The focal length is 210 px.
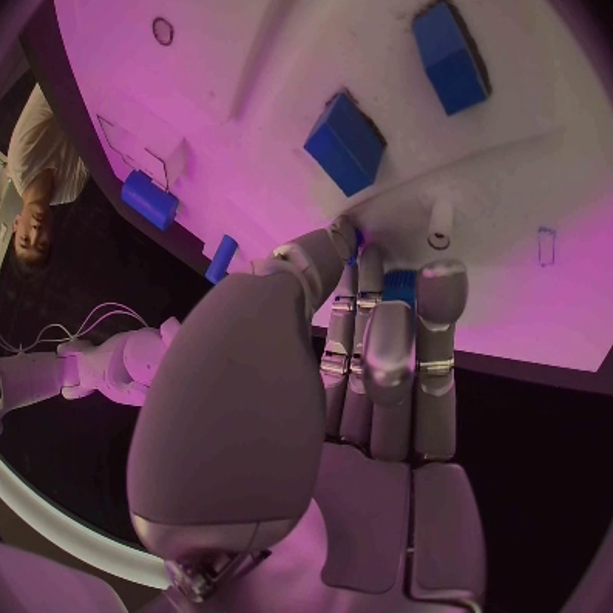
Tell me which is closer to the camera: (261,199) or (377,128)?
(377,128)

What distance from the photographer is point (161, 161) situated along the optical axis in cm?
10.2

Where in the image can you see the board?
(295,42)

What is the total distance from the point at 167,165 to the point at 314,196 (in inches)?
3.89

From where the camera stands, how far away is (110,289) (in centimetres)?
57.7

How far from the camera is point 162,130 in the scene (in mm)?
98

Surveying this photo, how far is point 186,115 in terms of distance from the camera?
0.090 m

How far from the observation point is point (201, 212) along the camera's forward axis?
0.623 ft

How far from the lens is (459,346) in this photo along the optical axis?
6.36 inches

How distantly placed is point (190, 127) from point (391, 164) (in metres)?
0.114

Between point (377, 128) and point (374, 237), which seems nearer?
point (377, 128)

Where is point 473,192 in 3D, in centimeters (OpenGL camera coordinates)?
(6.2, 3.4, -6.0)

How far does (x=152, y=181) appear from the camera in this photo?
0.162 m

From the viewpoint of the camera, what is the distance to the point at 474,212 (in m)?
0.065

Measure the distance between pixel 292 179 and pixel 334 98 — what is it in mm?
48

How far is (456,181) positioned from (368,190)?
35mm

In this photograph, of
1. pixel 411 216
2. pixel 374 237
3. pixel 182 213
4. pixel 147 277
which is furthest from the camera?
pixel 147 277

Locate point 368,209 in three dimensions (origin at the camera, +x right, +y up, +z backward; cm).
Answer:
(3.0, 3.9, -9.7)
